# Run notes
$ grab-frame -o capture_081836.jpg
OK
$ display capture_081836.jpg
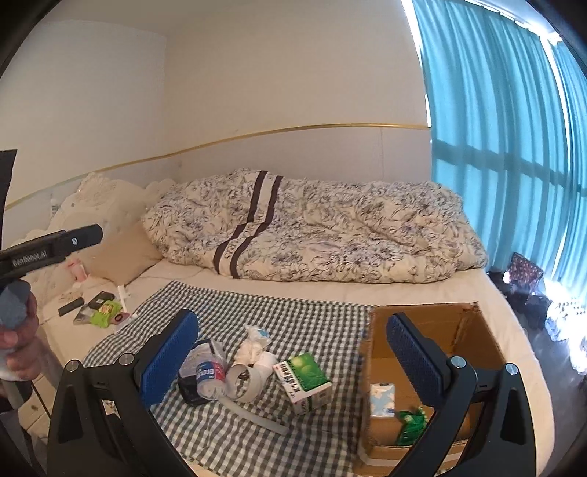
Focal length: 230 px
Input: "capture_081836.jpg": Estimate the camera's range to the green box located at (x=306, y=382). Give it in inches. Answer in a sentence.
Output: The camera sees the green box located at (x=306, y=382) at a depth of 13.5 inches.
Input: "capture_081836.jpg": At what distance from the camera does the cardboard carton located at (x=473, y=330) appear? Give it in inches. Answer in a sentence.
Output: The camera sees the cardboard carton located at (x=473, y=330) at a depth of 12.3 inches.
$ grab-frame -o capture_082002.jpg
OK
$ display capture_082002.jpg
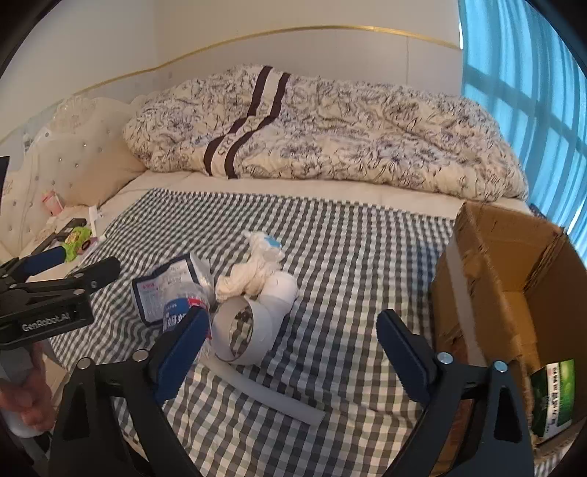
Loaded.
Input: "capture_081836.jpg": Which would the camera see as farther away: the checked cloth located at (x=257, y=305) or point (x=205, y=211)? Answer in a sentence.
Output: Between the checked cloth located at (x=257, y=305) and point (x=205, y=211), the one lying at greater depth is point (x=205, y=211).
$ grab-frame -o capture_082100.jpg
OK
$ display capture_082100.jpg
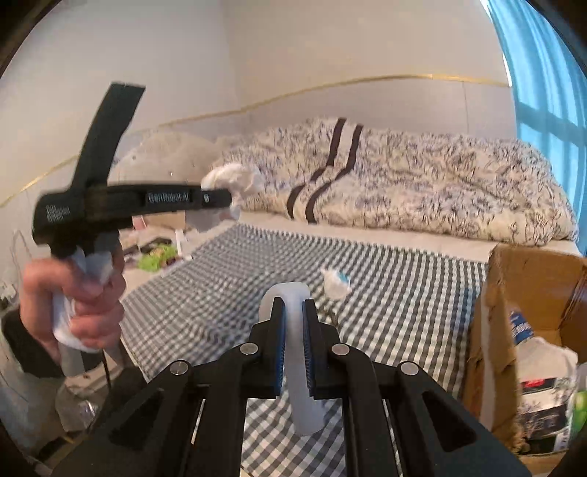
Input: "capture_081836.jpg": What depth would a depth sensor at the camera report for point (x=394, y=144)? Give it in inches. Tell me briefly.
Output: The z-distance from the camera to point (x=394, y=144) is 47.5 inches.
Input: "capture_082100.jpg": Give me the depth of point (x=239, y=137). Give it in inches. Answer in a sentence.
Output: From where the picture was taken, point (x=239, y=137) is about 68.1 inches away.
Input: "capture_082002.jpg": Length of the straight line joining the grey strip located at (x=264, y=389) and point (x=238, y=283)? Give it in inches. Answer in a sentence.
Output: The actual distance between the grey strip located at (x=264, y=389) and point (x=238, y=283) is close to 5.5 inches.
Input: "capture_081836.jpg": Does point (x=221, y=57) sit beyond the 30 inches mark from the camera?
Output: yes
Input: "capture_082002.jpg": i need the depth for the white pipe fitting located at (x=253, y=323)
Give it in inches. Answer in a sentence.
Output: The photo places the white pipe fitting located at (x=253, y=323) at a depth of 8.8 inches.
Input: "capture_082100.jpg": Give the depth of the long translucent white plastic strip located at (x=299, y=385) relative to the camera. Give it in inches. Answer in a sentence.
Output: The depth at the long translucent white plastic strip located at (x=299, y=385) is 4.5 inches.
